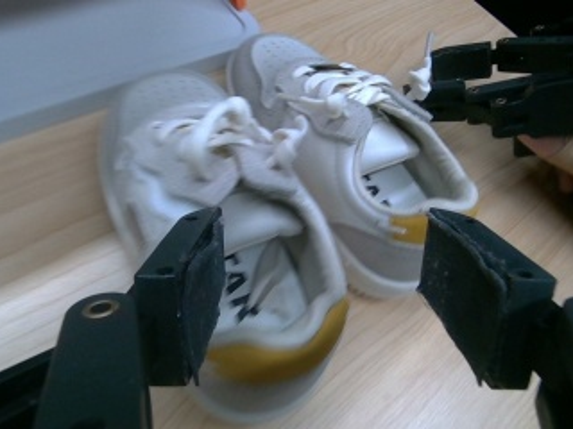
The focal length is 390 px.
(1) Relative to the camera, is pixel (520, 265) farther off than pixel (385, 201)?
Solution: No
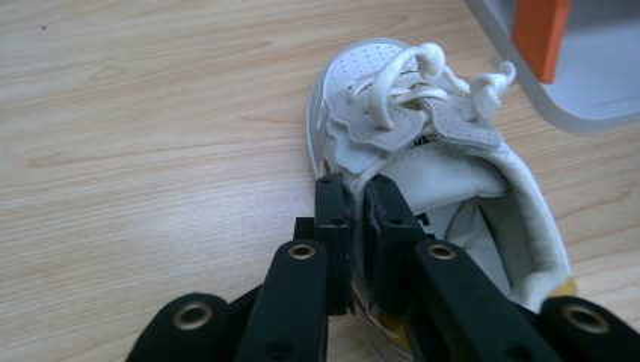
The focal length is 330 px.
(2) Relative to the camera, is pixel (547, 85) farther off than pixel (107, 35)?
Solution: No
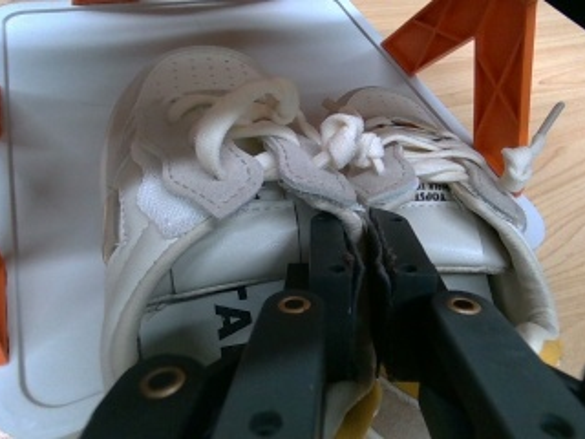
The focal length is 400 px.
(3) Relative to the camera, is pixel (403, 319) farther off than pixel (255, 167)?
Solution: No
